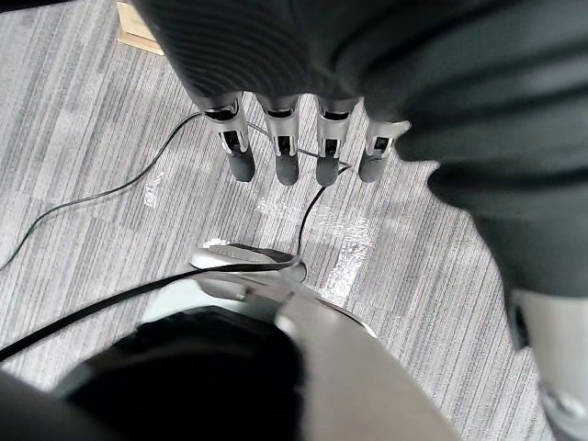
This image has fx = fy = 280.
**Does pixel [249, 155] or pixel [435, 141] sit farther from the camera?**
pixel [249, 155]

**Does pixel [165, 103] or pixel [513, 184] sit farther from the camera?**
pixel [165, 103]

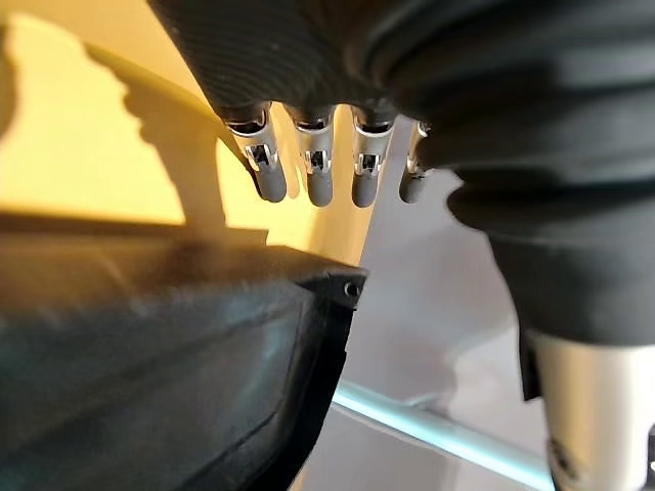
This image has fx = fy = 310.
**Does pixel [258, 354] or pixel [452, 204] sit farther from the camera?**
pixel [258, 354]

